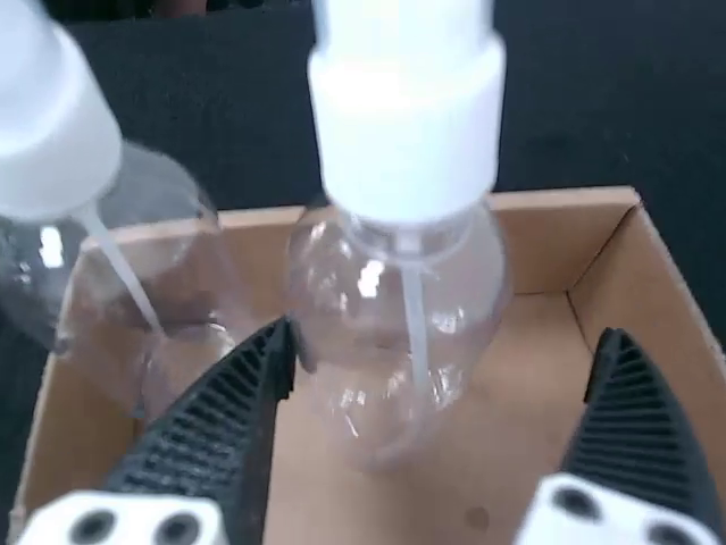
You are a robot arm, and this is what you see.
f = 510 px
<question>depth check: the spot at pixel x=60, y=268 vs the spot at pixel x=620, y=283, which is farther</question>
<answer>The spot at pixel x=620, y=283 is farther.</answer>
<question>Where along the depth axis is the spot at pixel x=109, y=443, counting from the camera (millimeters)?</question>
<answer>135 mm from the camera.</answer>
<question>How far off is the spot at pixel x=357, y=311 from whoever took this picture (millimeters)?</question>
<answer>The camera is 88 mm from the spot at pixel x=357, y=311.</answer>
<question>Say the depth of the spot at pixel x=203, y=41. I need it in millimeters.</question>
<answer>Estimated at 234 mm.</answer>
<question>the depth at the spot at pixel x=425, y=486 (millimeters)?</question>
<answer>Around 146 mm.</answer>
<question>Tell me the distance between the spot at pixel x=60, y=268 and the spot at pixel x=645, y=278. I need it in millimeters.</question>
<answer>About 138 mm, straight-line.</answer>
